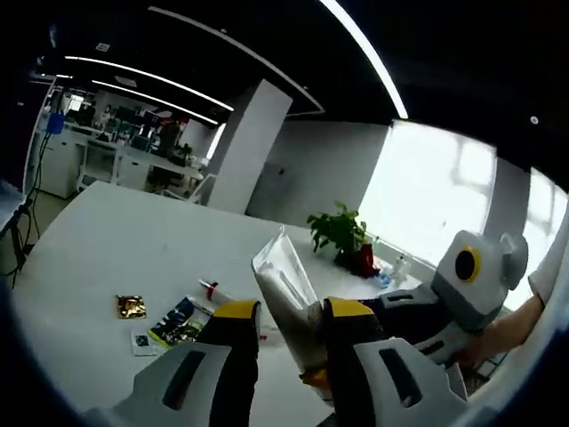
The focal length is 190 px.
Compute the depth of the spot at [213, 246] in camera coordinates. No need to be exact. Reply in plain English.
The depth is 0.7 m.

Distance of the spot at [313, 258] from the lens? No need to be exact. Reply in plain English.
Close to 1.0 m.

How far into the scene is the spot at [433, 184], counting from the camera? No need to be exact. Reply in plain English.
About 1.9 m.

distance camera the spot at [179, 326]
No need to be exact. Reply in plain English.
I'd say 0.3 m.

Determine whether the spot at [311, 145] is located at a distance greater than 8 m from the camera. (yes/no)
no

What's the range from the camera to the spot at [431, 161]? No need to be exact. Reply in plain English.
Approximately 1.9 m.

